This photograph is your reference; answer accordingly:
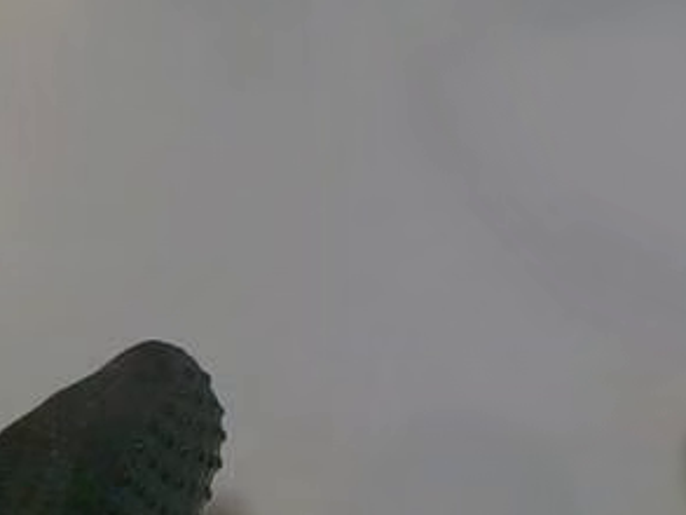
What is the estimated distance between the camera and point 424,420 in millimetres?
132

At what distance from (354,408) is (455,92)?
76 millimetres

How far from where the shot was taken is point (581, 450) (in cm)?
12.4

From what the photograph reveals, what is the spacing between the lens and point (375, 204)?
16.8cm

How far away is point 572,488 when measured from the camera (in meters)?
0.120

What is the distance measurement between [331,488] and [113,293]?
59 millimetres

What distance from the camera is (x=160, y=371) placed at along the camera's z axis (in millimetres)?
93

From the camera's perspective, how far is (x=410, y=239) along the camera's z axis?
0.159 meters

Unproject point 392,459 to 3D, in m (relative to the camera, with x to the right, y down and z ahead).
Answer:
(0.007, 0.028, 0.129)

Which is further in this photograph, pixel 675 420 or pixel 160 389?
pixel 675 420

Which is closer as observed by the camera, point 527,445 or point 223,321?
point 527,445

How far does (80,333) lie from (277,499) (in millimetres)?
51

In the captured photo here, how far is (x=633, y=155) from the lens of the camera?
0.162 metres

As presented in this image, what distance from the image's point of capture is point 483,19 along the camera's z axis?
20.2 cm

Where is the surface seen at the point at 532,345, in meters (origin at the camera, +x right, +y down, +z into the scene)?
(0.028, 0.013, 0.137)

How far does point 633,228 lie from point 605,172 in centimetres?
1.5

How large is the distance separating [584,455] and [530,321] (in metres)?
0.024

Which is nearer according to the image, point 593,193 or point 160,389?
point 160,389

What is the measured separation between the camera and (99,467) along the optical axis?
0.239 ft

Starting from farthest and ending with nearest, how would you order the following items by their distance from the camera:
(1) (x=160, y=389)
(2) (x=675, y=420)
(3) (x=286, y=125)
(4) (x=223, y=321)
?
(3) (x=286, y=125) → (4) (x=223, y=321) → (2) (x=675, y=420) → (1) (x=160, y=389)

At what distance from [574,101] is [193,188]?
0.240 ft

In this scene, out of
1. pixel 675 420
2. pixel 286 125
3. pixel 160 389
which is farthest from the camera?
pixel 286 125

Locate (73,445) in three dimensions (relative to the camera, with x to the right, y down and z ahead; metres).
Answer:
(-0.020, 0.014, 0.074)
